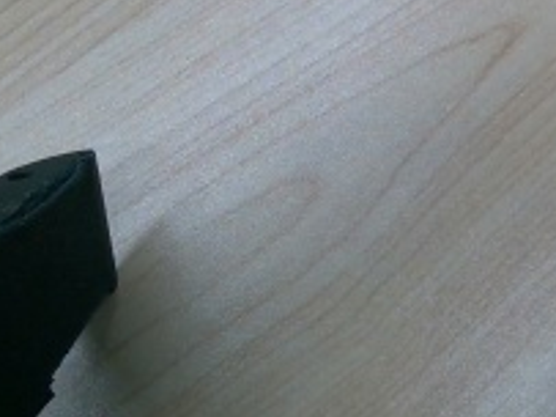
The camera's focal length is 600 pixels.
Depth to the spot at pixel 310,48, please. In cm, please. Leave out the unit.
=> 11.2
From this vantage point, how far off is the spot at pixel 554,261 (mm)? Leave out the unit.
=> 92
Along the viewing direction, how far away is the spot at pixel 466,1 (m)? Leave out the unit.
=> 0.111
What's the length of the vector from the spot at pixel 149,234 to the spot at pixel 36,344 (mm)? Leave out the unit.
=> 33
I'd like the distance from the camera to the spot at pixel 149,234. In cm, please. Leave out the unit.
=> 10.3
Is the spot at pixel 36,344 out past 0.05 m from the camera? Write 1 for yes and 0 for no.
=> 1
